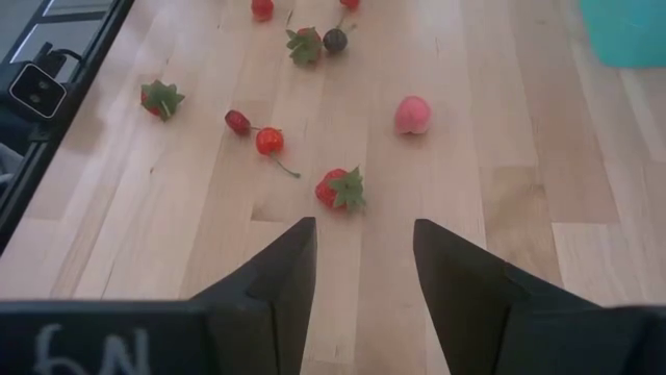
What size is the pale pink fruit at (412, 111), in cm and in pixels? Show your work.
Actual size ≈ 3.1 cm
Edges: (412, 96), (412, 132)
Size in the image = 132 - 96 = 36 px
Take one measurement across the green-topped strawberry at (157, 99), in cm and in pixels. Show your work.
Actual size ≈ 3.1 cm
Edges: (150, 112), (166, 86)
Size in the image = √((166 - 150)² + (112 - 86)²) = 31 px
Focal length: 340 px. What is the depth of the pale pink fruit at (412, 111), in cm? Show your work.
Depth = focal length × actual size / size in the image = 340 × 3.1 / 36 = 29.3 cm
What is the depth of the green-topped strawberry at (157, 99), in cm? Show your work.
Depth = focal length × actual size / size in the image = 340 × 3.1 / 31 = 34.0 cm
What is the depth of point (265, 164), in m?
0.306
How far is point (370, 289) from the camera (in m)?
0.246
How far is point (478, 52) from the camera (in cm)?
33.2
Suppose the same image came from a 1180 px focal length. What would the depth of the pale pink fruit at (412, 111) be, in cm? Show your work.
Depth = focal length × actual size / size in the image = 1180 × 3.1 / 36 = 101.6 cm
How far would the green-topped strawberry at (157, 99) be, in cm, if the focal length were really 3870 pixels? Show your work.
Depth = focal length × actual size / size in the image = 3870 × 3.1 / 31 = 387.0 cm
